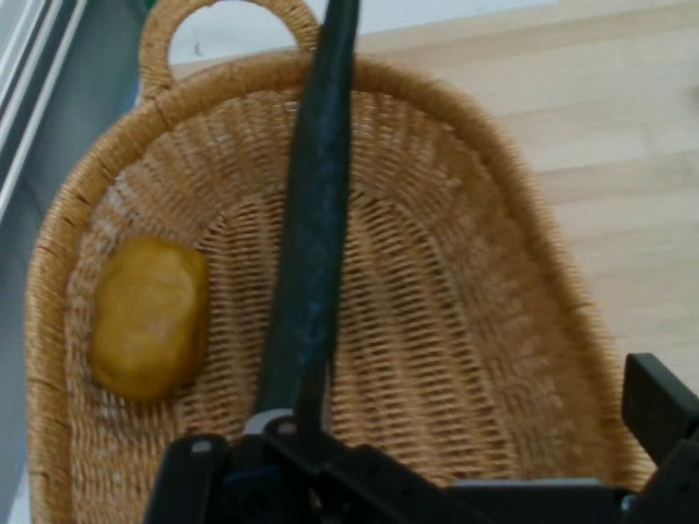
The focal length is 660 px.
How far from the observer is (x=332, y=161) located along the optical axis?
0.335 metres

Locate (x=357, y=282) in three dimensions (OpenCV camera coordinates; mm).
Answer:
(5, 12, 390)

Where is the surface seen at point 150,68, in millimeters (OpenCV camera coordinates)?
(-112, -109, 373)

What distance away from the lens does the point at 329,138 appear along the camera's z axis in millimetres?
339

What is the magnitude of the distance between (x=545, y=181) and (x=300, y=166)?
0.531ft

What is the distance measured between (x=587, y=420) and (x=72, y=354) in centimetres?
25.7

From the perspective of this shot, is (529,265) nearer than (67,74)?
Yes

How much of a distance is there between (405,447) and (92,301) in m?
0.191

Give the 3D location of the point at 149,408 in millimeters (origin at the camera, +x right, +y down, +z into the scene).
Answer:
(-109, 80, 360)

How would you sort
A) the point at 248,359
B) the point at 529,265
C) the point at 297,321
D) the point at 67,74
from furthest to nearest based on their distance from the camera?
the point at 67,74 > the point at 248,359 > the point at 529,265 > the point at 297,321

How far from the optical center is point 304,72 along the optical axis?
389 mm

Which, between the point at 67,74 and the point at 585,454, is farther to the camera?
the point at 67,74

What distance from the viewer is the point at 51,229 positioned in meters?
0.353

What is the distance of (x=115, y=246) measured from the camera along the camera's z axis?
393 millimetres

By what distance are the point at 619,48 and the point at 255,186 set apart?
0.849 feet

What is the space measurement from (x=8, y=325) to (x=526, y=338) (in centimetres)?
52.4

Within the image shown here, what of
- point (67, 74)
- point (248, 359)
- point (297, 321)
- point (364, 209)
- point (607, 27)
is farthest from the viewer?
point (67, 74)

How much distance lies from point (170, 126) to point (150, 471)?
0.194 meters

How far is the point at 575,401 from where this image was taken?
31.0cm

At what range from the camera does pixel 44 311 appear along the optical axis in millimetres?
338

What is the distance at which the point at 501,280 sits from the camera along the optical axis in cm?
36.4

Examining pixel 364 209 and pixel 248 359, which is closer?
pixel 248 359

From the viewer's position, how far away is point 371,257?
395 millimetres
